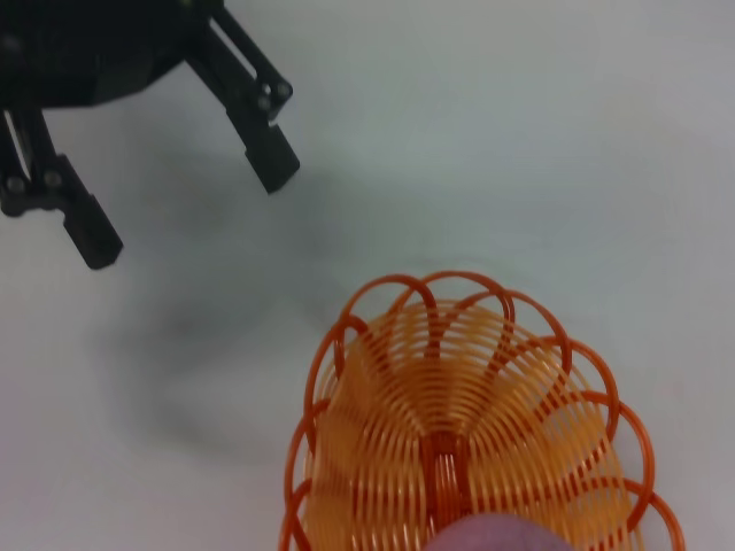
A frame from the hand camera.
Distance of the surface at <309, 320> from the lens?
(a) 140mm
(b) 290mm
b

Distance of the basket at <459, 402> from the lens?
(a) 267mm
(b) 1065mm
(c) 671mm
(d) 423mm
a

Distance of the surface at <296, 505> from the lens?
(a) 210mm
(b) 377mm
a

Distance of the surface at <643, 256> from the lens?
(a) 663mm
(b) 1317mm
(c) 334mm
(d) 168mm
c

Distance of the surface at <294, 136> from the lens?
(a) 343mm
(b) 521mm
a

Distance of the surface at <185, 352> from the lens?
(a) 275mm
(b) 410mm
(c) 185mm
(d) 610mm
a

